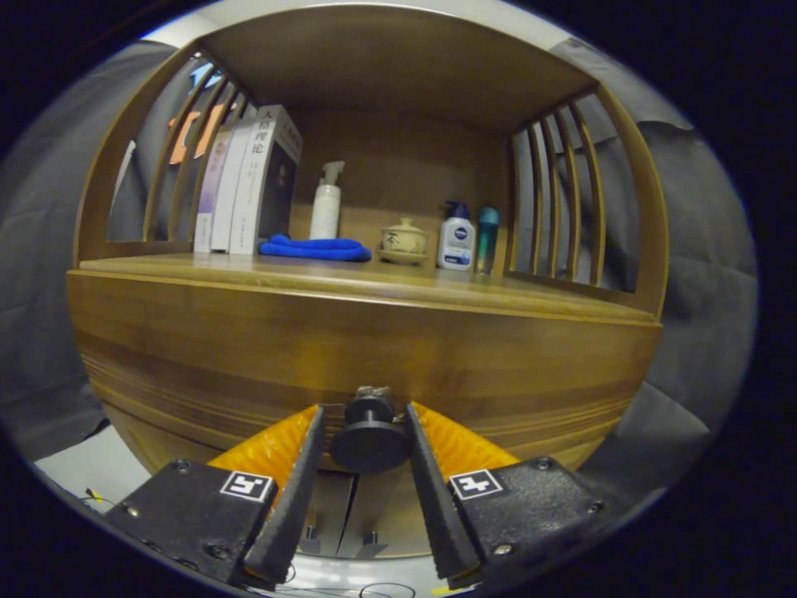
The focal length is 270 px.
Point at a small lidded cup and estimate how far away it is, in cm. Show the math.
Location: (404, 239)
Opposite edges: (381, 238), (428, 243)
Size in the image = √((428 − 381)² + (243 − 238)²) = 47 px
True size ≈ 7.1 cm
Depth = focal length × true size ÷ size in the image = 270 × 7.1 ÷ 47 = 40.8 cm
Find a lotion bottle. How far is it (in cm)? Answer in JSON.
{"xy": [457, 239], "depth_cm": 41.9}
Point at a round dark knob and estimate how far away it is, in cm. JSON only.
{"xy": [370, 438], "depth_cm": 10.5}
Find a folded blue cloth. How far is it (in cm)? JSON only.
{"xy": [316, 247], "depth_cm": 32.5}
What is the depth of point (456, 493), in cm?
5.7
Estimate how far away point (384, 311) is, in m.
0.123
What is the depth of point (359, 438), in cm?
10.5
